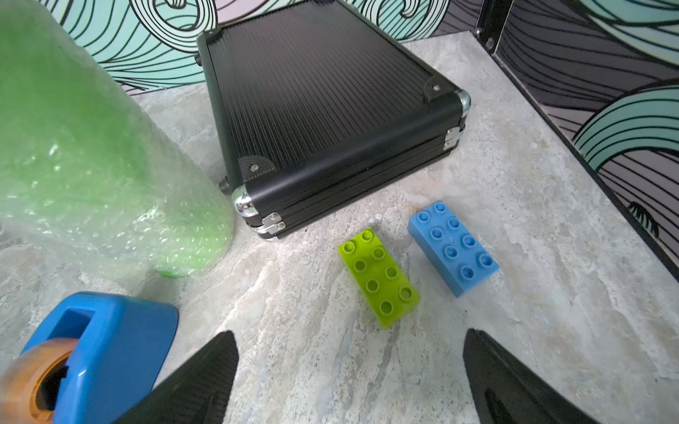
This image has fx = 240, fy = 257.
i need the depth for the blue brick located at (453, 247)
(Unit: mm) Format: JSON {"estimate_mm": 178}
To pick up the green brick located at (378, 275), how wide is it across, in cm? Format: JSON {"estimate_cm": 3.1}
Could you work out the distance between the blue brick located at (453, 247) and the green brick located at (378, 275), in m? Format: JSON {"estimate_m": 0.060}
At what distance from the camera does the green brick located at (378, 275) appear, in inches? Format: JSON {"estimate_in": 7.0}
